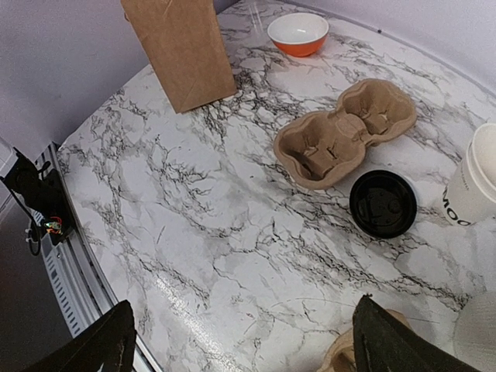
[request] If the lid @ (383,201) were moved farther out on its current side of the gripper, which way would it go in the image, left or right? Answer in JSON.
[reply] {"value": "right"}
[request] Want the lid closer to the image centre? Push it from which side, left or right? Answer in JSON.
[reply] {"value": "right"}
